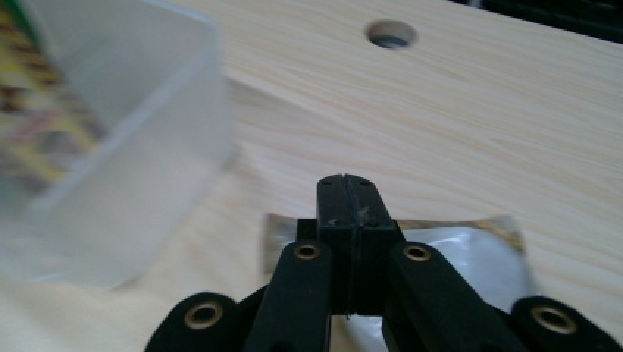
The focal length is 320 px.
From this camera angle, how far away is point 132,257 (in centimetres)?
17.0

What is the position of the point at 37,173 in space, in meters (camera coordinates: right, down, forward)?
(-0.163, -0.001, 0.189)

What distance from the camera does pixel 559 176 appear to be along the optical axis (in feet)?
0.70

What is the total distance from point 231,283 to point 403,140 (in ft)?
0.51

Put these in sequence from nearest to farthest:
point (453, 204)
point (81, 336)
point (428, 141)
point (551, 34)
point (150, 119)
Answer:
point (150, 119) → point (81, 336) → point (453, 204) → point (428, 141) → point (551, 34)

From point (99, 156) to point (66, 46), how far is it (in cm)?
20.9

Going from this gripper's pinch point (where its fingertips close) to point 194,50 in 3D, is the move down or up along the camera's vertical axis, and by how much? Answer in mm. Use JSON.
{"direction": "up", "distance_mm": 83}

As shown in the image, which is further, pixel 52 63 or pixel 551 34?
pixel 551 34

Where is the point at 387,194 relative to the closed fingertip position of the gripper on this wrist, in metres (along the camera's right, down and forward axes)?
(0.042, 0.006, 0.101)

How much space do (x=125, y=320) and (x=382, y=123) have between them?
211 mm

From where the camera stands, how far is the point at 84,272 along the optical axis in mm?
143

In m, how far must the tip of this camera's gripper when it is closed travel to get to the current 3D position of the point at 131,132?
0.09

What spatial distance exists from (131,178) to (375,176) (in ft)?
0.48

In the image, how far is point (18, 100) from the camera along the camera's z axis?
0.554ft

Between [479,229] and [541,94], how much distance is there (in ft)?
0.48

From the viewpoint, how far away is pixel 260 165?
22.8 cm

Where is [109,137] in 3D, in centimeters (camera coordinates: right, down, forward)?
(-14.2, -2.7, 22.4)

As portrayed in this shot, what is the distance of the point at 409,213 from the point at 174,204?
0.473 ft

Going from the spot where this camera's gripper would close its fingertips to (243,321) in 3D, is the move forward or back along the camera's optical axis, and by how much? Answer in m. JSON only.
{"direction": "back", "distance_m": 0.056}

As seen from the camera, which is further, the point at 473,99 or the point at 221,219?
the point at 473,99

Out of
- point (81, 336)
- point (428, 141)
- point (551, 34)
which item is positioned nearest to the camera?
point (81, 336)

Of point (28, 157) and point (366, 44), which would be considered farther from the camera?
point (366, 44)

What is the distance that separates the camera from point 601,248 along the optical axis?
187mm

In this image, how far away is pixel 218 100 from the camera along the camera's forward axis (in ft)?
0.60

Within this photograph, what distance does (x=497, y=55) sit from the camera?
0.940ft

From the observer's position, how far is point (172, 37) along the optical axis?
19.2 cm

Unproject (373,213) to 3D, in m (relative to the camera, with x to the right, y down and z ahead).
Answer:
(0.016, 0.010, 0.082)
